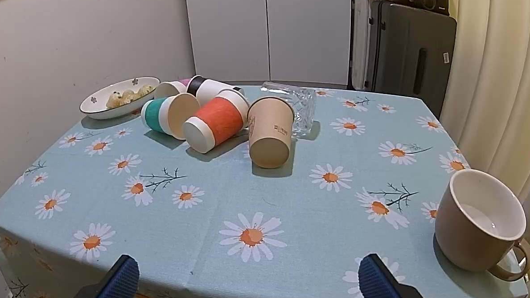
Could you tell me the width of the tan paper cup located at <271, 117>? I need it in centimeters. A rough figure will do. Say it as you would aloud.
Five centimetres.

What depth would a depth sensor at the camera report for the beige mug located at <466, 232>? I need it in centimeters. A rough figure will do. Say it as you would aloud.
Eighteen centimetres.

